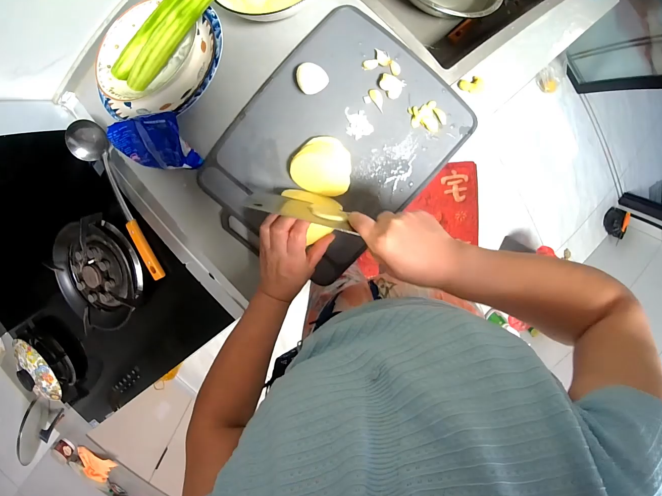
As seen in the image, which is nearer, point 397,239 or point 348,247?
point 397,239

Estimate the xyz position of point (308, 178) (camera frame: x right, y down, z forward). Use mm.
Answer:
(-32, -101, 440)

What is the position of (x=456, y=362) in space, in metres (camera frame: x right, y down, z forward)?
(0.103, 0.090, 0.222)

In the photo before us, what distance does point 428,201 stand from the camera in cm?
130.9

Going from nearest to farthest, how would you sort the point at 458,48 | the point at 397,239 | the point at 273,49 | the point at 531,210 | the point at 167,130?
the point at 397,239 → the point at 167,130 → the point at 273,49 → the point at 458,48 → the point at 531,210

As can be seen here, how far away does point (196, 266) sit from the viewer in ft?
1.715

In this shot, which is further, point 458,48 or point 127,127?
point 458,48

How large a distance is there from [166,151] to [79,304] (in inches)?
16.96

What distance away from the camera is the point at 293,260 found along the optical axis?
39.9 cm

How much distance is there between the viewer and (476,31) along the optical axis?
55.2 centimetres

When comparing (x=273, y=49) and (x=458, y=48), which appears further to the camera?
(x=458, y=48)

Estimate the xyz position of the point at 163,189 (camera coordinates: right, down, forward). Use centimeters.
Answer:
(-29.1, -10.5, 47.9)

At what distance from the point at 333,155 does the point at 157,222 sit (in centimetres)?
33.6

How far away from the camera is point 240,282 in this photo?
53.8 centimetres

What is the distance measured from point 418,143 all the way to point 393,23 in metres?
0.207

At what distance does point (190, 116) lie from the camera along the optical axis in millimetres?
435

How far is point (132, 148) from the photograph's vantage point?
0.375 meters

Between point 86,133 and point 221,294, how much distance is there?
1.296 feet

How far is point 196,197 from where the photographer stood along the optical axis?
48.3 cm

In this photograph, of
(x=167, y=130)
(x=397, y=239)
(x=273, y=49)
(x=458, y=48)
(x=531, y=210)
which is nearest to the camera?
(x=397, y=239)

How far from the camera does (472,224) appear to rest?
132.7 cm

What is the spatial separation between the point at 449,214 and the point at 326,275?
0.986 m

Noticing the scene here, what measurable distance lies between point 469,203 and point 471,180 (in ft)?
0.344
